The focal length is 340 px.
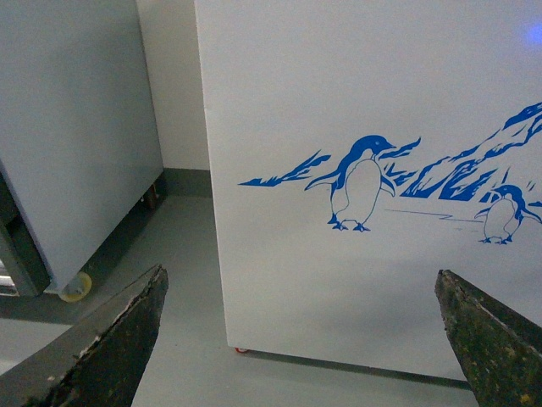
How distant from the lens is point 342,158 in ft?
1.216

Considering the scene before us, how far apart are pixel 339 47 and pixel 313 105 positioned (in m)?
0.060

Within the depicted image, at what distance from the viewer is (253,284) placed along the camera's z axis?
49.8cm

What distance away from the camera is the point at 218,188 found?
41.7 centimetres

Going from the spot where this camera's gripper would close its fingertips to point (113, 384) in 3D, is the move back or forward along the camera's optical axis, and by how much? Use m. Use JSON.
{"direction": "back", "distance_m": 0.029}

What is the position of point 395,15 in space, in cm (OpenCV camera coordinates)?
(11.0, -17.0, 29.6)

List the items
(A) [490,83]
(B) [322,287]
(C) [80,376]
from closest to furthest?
(C) [80,376]
(A) [490,83]
(B) [322,287]

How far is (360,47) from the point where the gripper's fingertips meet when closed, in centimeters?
28.9

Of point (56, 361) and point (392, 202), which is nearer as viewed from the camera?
point (56, 361)

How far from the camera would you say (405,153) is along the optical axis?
1.176 ft

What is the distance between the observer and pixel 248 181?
407 millimetres

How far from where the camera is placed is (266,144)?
38.1cm

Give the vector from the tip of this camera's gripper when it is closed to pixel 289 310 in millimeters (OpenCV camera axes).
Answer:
(19, 136, 418)

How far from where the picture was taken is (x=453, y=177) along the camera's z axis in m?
0.365

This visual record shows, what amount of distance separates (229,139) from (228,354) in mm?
438

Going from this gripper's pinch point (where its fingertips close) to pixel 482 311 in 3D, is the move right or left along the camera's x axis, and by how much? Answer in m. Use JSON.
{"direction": "right", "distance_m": 0.041}

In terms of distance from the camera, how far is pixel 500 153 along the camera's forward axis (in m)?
0.345

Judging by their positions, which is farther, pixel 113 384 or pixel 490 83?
pixel 490 83

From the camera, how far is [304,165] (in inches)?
15.01

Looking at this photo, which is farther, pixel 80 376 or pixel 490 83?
pixel 490 83

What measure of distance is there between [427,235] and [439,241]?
0.017 meters

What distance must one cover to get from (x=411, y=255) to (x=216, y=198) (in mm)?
255

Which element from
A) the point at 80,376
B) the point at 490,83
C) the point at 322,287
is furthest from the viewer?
the point at 322,287

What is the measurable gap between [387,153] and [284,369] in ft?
1.459

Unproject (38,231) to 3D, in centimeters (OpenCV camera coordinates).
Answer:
(-41.7, 4.0, 60.1)

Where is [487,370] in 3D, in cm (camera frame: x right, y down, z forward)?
(5.1, 3.8, 7.9)
